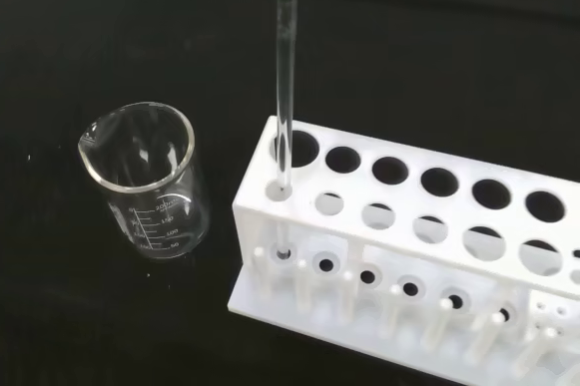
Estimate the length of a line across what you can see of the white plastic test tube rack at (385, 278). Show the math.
Physical span ≈ 13.1 cm
Opposite edges: (391, 360), (437, 152)
Apparent span = √((437 − 391)² + (360 − 152)²) = 213 px
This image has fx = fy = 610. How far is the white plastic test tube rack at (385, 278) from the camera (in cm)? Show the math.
Depth = focal length × physical span / apparent span = 610 × 13.1 / 213 = 37.5 cm
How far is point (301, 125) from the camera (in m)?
0.39
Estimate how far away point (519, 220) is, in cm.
33.4
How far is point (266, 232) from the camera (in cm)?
38.4
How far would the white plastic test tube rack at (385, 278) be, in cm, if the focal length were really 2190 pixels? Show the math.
Depth = focal length × physical span / apparent span = 2190 × 13.1 / 213 = 134.7 cm
